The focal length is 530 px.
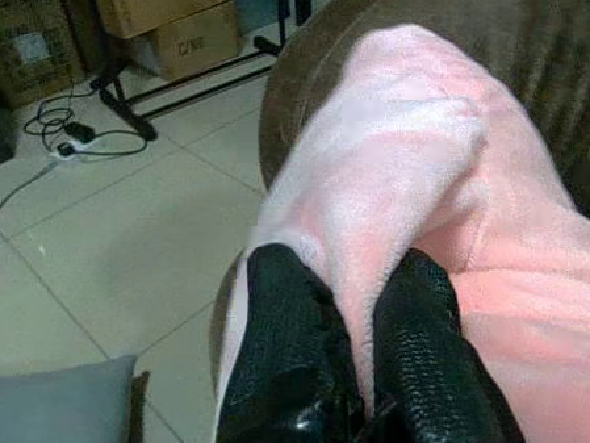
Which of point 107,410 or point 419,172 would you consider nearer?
point 419,172

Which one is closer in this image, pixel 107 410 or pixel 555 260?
pixel 555 260

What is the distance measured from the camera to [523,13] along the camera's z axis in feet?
2.145

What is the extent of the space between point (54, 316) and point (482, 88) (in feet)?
3.934

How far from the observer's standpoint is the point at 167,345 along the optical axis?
1.116 m

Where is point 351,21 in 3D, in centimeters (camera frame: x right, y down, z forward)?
(7.1, -24.7, 66.4)

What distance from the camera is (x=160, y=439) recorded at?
0.967m

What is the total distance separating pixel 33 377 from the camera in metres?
0.941

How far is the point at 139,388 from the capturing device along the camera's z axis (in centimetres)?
104.4

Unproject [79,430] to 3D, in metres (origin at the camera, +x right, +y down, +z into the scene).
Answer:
(-0.345, 0.336, 0.866)

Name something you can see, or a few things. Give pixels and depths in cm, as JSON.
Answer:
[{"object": "pink fabric", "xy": [431, 161], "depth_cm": 9.8}]

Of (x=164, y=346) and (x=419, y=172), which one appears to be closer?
(x=419, y=172)

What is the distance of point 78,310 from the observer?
3.944 feet

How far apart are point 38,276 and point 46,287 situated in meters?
0.046

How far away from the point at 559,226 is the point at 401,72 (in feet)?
0.225

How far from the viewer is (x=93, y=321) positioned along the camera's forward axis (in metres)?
1.177

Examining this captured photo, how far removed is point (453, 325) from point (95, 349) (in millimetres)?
1165

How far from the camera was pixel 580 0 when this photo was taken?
24.73 inches
